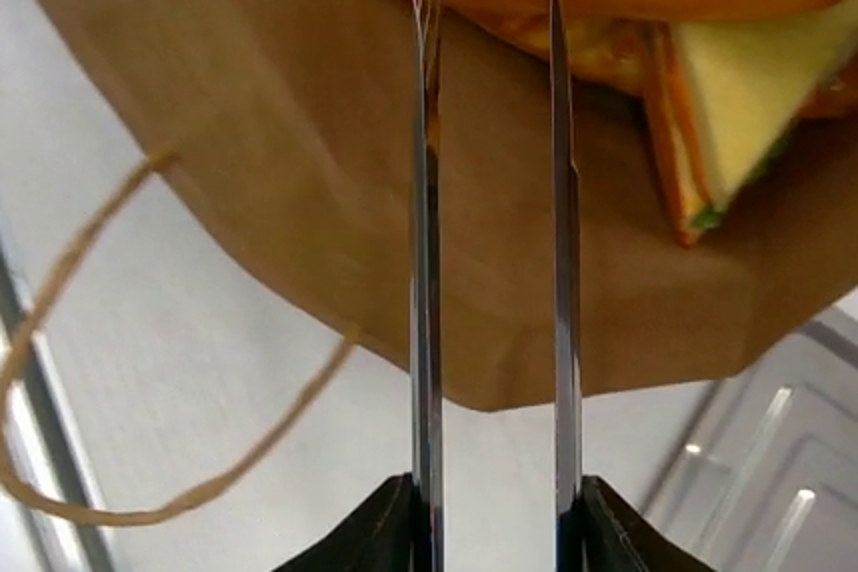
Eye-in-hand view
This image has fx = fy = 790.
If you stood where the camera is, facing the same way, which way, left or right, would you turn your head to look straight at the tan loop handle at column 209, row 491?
left
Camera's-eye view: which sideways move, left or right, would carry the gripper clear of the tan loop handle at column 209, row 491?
right
